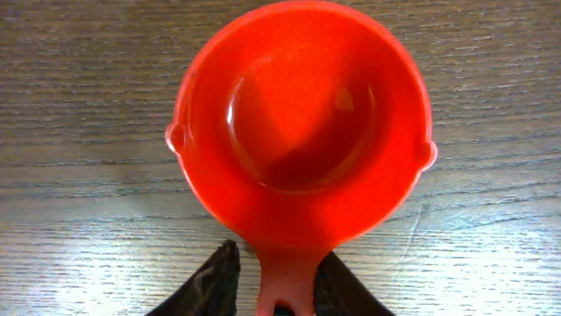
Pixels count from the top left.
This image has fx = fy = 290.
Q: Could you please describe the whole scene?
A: A glossy red, cup-like item with a handle is seen from above over a brown wood-grain surface. Dark gripper fingers are at the bottom edge, on either side of the handle. Light reflects off parts of the surface.
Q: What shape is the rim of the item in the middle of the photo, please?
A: The rim is roughly circular.
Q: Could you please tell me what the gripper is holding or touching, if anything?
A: The handle of a red scoop-like item.
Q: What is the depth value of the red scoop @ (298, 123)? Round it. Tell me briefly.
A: Estimated at 9 centimeters.
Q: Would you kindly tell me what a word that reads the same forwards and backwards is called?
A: It is called a palindrome.
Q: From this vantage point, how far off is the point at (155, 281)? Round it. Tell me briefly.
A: Roughly 11 centimeters from the viewpoint.
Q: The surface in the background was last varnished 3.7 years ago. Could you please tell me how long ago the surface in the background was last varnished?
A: It was last varnished 3.7 years ago.
